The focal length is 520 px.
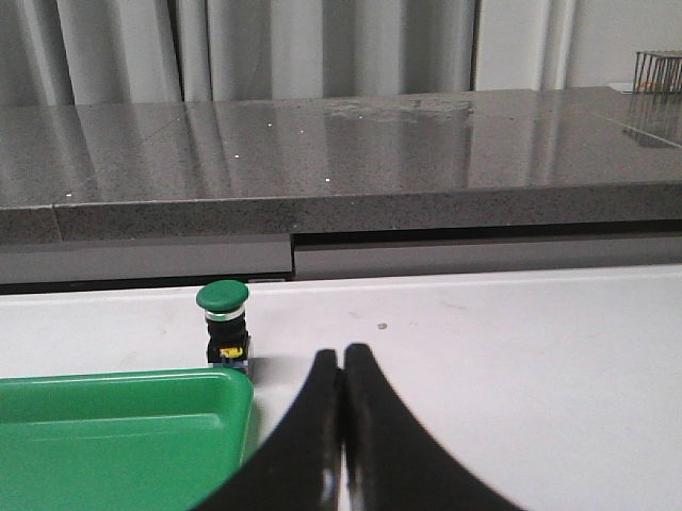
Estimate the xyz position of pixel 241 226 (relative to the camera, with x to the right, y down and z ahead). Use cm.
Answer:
(-9.6, -1.7, 52.3)

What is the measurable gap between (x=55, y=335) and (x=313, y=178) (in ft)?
0.955

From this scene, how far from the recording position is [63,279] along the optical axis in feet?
1.832

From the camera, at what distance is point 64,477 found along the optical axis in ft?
1.095

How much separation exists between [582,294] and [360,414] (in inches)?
19.45

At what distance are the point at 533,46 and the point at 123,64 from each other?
833 millimetres

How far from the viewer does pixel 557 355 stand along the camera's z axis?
431 millimetres

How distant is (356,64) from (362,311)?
0.781 metres

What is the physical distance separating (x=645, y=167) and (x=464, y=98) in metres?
0.503

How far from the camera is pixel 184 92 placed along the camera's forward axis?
1098mm

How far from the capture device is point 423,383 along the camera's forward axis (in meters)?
0.404

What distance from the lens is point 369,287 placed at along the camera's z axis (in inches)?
21.34

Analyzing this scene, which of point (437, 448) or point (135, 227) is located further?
point (135, 227)

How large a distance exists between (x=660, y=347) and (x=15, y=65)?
1.215 metres

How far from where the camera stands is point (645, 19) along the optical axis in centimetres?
104.9

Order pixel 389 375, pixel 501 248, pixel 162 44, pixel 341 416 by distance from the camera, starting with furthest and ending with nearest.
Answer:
pixel 162 44 > pixel 501 248 > pixel 389 375 > pixel 341 416

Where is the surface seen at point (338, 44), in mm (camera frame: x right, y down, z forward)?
(1, -413, 1094)

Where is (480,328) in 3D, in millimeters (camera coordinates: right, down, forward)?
(127, 76, 469)

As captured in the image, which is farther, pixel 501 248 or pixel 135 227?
pixel 501 248

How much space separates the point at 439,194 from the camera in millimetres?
512

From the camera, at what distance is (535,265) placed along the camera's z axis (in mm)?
564

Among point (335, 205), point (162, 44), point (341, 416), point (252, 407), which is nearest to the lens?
point (341, 416)

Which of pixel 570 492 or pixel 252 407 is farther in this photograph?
pixel 252 407
